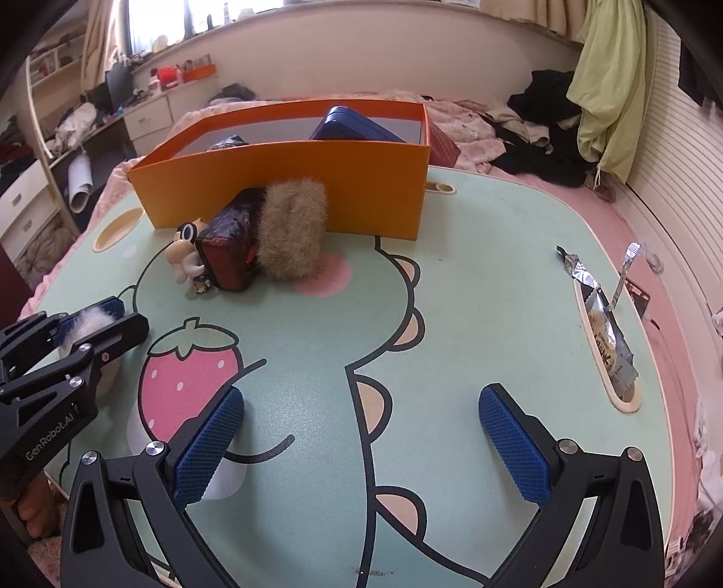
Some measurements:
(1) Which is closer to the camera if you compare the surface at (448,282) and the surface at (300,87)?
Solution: surface at (448,282)
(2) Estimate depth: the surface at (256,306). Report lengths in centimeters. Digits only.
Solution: 14.5
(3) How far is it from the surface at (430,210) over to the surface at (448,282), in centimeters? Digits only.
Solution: 7.7
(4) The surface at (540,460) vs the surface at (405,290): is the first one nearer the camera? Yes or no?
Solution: Yes.
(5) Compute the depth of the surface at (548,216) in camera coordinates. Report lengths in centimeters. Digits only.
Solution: 20.6
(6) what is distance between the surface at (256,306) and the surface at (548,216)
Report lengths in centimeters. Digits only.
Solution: 25.3
